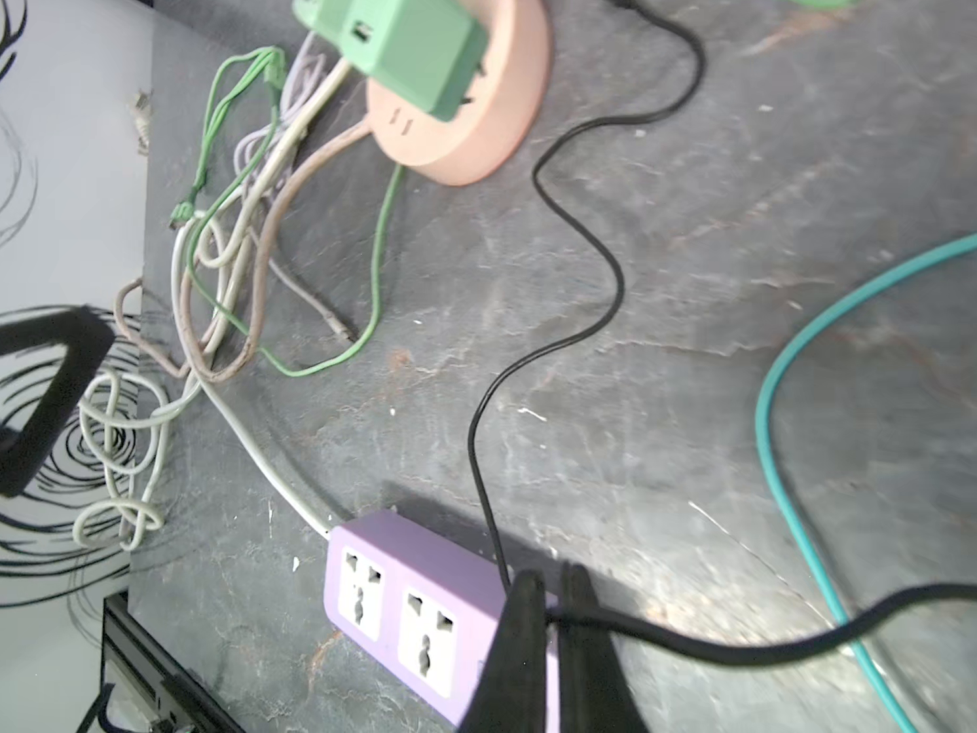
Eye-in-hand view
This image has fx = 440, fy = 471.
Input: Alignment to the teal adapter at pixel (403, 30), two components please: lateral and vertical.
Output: 2.0 inches left and 4.3 inches up
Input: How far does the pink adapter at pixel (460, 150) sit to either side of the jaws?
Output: 1.5 inches left
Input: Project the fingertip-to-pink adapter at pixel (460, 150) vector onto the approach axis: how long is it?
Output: 6.1 inches
